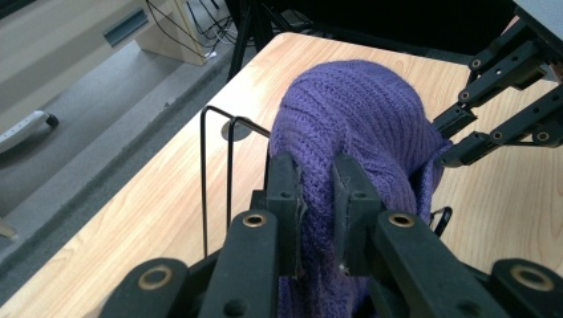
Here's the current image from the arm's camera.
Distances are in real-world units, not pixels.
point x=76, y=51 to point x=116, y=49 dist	15.3 cm.
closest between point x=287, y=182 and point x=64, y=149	Point x=287, y=182.
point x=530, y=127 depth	17.8 cm.
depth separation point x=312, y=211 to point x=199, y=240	23.8 cm.
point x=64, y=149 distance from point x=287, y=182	164.9 cm.
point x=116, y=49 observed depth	120.6 cm.
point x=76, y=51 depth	108.8 cm.
